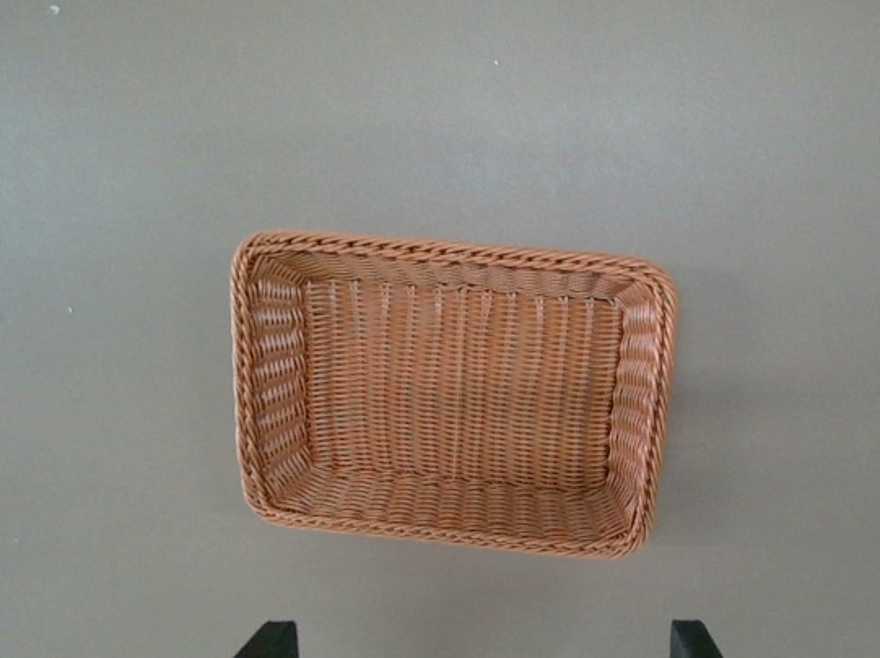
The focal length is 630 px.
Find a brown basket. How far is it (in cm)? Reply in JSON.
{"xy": [440, 390], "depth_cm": 55.5}
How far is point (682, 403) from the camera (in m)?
0.547
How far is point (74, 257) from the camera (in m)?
0.547
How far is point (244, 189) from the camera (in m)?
0.523
